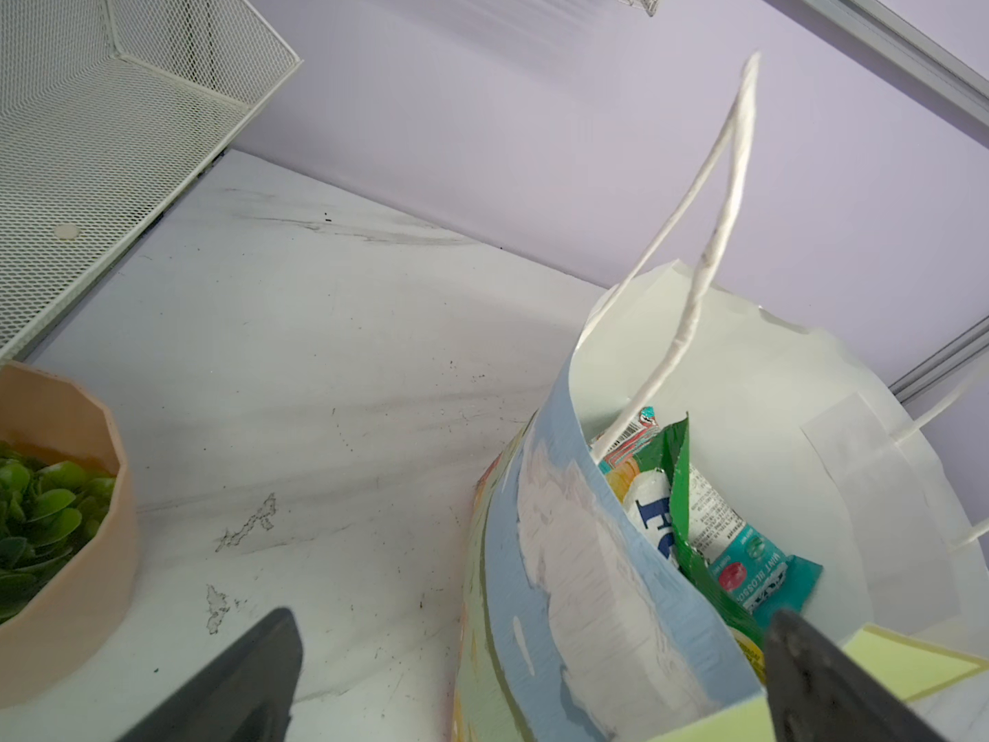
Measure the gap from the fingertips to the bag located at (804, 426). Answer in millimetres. 259 millimeters.
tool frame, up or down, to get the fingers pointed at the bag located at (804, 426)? Down.
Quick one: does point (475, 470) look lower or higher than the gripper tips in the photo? Higher.
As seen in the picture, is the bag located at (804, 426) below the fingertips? No.
